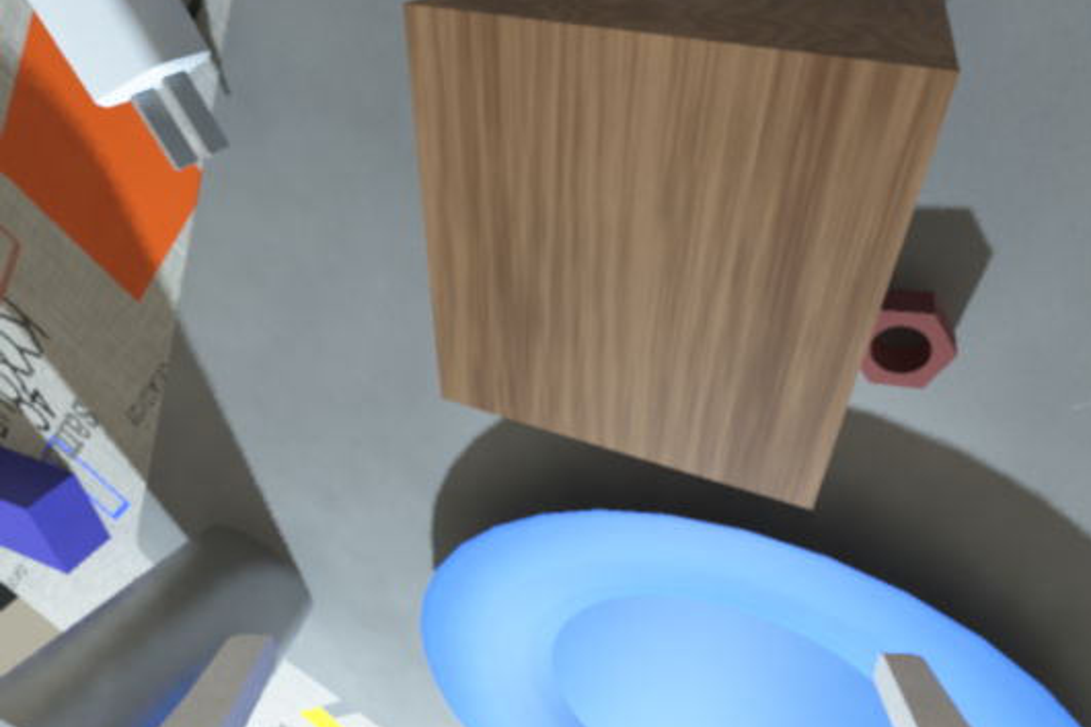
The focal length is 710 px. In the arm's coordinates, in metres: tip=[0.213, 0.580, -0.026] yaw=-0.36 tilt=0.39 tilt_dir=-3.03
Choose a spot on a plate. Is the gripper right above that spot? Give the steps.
Plate: at (738, 709)
Spot straight below the gripper: (673, 421)
Offset right in the picture ≈ 0.031 m
Offset up in the picture ≈ -0.103 m
Picture right, in the arm's axes = (cos(yaw), sin(yaw)) = (cos(-0.36), sin(-0.36)) = (0.936, -0.352)
Picture up, in the arm's axes = (-sin(yaw), cos(yaw)) = (0.352, 0.936)
Move = offset right × picture right + offset up × picture up = 0.031 × (0.936, -0.352) + (-0.103) × (0.352, 0.936) = (-0.007, -0.107) m
Goal = tip + move = (0.213, 0.580) + (-0.007, -0.107) = (0.206, 0.473) m
Distance to move = √((-0.007)² + (-0.107)²) = 0.107 m
Lined up (within 0.02 m)? 0.107 ≥ 0.02, so no
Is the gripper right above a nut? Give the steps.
Nut: at (915, 358)
Spot straight below the gripper: (673, 421)
Offset right in the picture ≈ 0.044 m
Offset up in the picture ≈ 0.034 m
Picture right, in the arm's axes = (cos(yaw), sin(yaw)) = (cos(-0.36), sin(-0.36)) = (0.936, -0.352)
Picture up, in the arm's axes = (-sin(yaw), cos(yaw)) = (0.352, 0.936)
Move = offset right × picture right + offset up × picture up = 0.044 × (0.936, -0.352) + 0.034 × (0.352, 0.936) = (0.053, 0.016) m
Goal = tip + move = (0.213, 0.580) + (0.053, 0.016) = (0.266, 0.596) m
Distance to move = √(0.053² + 0.016²) = 0.055 m
Lined up (within 0.02 m)? 0.055 ≥ 0.02, so no
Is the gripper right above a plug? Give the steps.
Plug: at (109, 3)
Spot straight below the gripper: (673, 421)
Offset right in the picture ≈ -0.122 m
Offset up in the picture ≈ 0.085 m
Picture right, in the arm's axes = (cos(yaw), sin(yaw)) = (cos(-0.36), sin(-0.36)) = (0.936, -0.352)
Picture up, in the arm's axes = (-sin(yaw), cos(yaw)) = (0.352, 0.936)
Move = offset right × picture right + offset up × picture up = -0.122 × (0.936, -0.352) + 0.085 × (0.352, 0.936) = (-0.084, 0.123) m
Goal = tip + move = (0.213, 0.580) + (-0.084, 0.123) = (0.129, 0.703) m
Distance to move = √((-0.084)² + 0.123²) = 0.149 m
Lined up (within 0.02 m)? 0.149 ≥ 0.02, so no
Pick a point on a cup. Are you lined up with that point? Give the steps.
Cup: at (140, 662)
Spot straight below the gripper: (673, 421)
Offset right in the picture ≈ -0.155 m
Offset up in the picture ≈ -0.110 m
Picture right, in the arm's axes = (cos(yaw), sin(yaw)) = (cos(-0.36), sin(-0.36)) = (0.936, -0.352)
Picture up, in the arm's axes = (-sin(yaw), cos(yaw)) = (0.352, 0.936)
Move = offset right × picture right + offset up × picture up = -0.155 × (0.936, -0.352) + (-0.110) × (0.352, 0.936) = (-0.184, -0.048) m
Goal = tip + move = (0.213, 0.580) + (-0.184, -0.048) = (0.029, 0.532) m
Distance to move = √((-0.184)² + (-0.048)²) = 0.190 m
Lined up (within 0.02 m)? 0.190 ≥ 0.02, so no
